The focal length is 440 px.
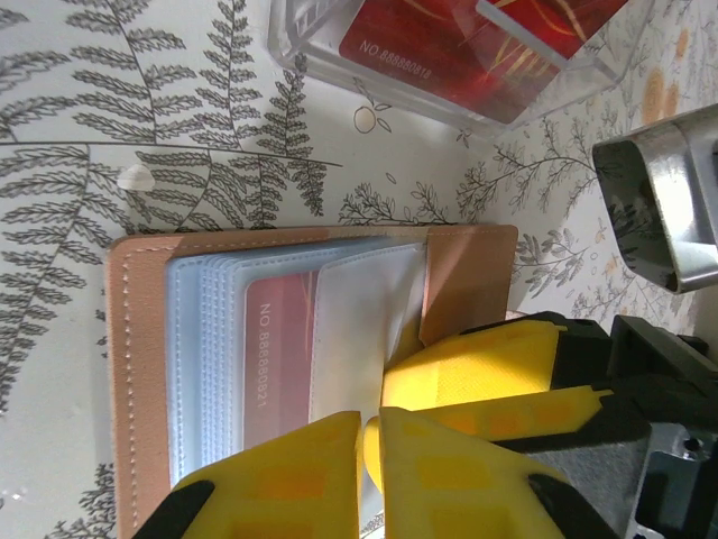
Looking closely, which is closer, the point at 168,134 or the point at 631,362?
the point at 168,134

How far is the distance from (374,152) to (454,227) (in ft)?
0.144

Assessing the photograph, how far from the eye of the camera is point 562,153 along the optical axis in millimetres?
222

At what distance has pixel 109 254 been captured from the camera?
92mm

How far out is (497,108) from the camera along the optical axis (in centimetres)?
15.4

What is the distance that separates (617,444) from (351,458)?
5.6 cm

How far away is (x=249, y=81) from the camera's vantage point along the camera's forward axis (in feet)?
0.352

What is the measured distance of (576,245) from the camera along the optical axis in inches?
10.08

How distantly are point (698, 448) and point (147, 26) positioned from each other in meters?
0.144

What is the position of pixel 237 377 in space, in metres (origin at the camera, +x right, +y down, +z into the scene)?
(-0.031, 0.027, 0.109)

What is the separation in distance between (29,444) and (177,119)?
7.7 cm

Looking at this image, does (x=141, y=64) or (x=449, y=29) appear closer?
(x=141, y=64)

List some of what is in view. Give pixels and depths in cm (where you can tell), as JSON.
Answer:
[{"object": "red card", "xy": [282, 349], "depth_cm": 11.7}, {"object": "wallet", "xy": [136, 338], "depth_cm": 9.7}, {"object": "open tan card holder", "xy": [140, 372], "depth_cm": 9.9}, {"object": "clear tray", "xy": [290, 38]}]

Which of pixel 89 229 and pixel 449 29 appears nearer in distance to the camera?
pixel 89 229

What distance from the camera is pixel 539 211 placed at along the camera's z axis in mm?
218

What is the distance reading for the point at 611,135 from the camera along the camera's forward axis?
0.259 meters

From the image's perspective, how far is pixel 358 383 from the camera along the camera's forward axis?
5.70 inches

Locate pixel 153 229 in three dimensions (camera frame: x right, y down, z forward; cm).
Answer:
(-4.8, -0.9, 10.0)
